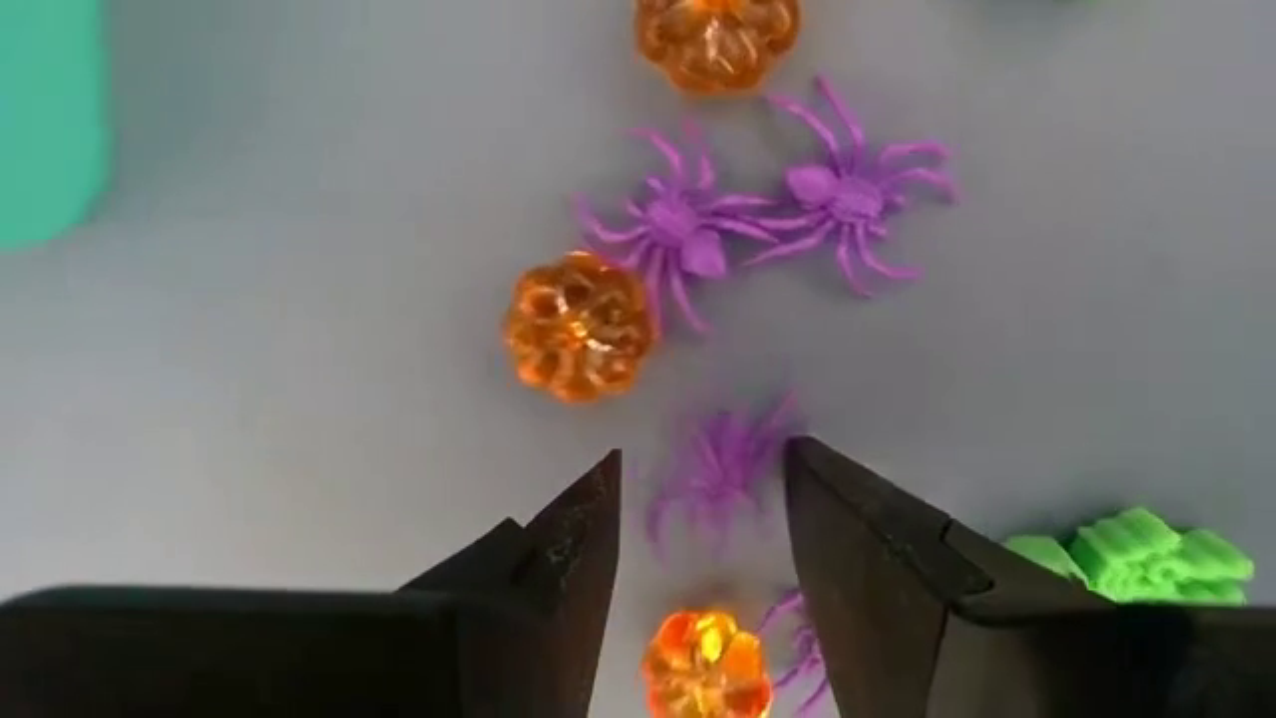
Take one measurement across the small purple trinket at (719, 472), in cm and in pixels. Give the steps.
Real size ≈ 1.5 cm
Edges: (679, 451), (756, 493)
Size in the image = √((756 - 679)² + (493 - 451)²) = 88 px
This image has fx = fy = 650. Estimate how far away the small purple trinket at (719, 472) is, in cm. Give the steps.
Distance from the camera = focal length · real size / size in the image = 650 · 1.5 / 88 = 11.1 cm
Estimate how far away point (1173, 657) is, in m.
0.04
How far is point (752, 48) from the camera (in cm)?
8.3
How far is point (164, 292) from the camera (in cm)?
10.8
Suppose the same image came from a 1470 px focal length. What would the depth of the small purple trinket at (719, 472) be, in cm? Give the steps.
Distance from the camera = focal length · real size / size in the image = 1470 · 1.5 / 88 = 25.1 cm
